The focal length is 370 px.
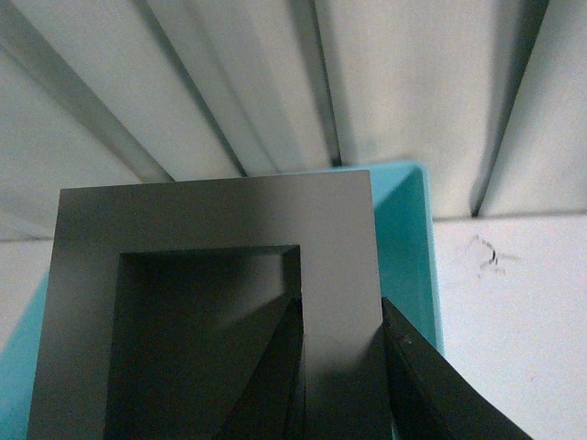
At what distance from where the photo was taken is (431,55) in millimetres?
198

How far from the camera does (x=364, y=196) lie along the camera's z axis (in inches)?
3.86

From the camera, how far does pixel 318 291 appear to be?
0.092 m

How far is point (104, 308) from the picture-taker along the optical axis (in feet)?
0.311

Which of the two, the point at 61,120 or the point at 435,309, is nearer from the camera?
the point at 435,309

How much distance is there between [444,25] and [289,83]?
0.294 ft

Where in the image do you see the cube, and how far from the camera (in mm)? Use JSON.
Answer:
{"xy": [212, 215], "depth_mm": 99}

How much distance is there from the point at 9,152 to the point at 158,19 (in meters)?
0.218

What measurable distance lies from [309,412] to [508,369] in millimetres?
241

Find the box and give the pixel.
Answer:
(404,239)

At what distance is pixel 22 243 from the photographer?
1.665 feet

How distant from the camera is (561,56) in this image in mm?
180

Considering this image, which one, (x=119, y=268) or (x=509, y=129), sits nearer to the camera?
(x=119, y=268)

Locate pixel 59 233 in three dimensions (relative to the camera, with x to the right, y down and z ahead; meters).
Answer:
(-0.064, 0.002, 0.099)

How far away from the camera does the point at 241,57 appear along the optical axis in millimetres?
205

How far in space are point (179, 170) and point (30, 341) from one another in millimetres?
182

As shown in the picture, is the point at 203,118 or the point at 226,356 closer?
the point at 226,356

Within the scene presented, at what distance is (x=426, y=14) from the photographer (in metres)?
0.179

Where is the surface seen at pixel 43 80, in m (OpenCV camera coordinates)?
(-0.184, -0.106, 0.265)
